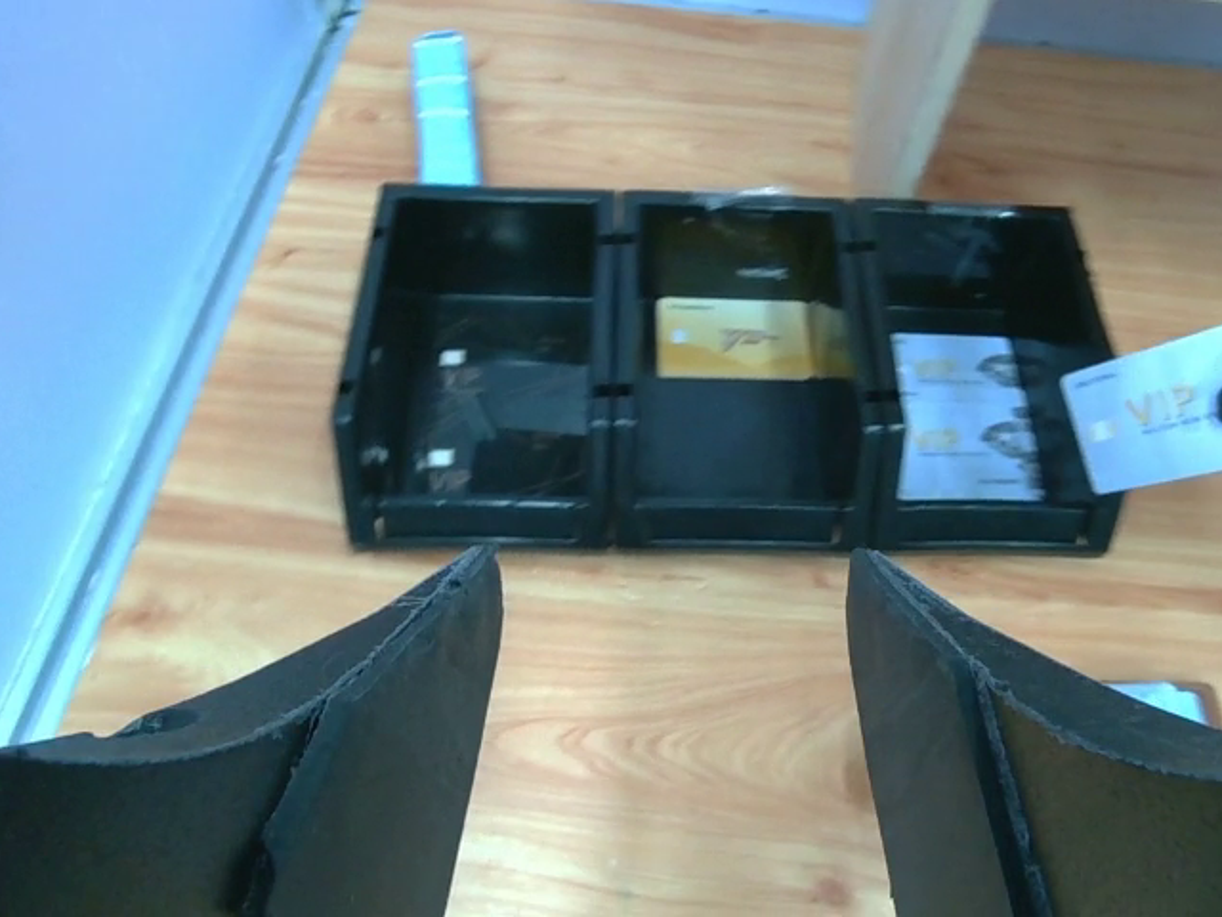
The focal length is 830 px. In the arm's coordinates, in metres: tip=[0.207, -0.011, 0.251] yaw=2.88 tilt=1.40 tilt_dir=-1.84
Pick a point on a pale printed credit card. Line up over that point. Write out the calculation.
Pale printed credit card: pixel (1140, 400)
Where the gripper would land: (650, 777)
Gap right in the picture ≈ 0.194 m
Gap up in the picture ≈ 0.129 m
Picture right, in the arm's axes = (cos(yaw), sin(yaw)) = (cos(2.88), sin(2.88)) = (-0.966, 0.259)
Picture up, in the arm's axes = (-sin(yaw), cos(yaw)) = (-0.259, -0.966)
Move = gap right × picture right + gap up × picture up = 0.194 × (-0.966, 0.259) + 0.129 × (-0.259, -0.966) = (-0.221, -0.074) m
Goal = tip + move = (0.207, -0.011) + (-0.221, -0.074) = (-0.014, -0.085) m
Length of the move = √((-0.221)² + (-0.074)²) = 0.233 m
Lined up already (within 0.02 m)? 0.233 ≥ 0.02, so no
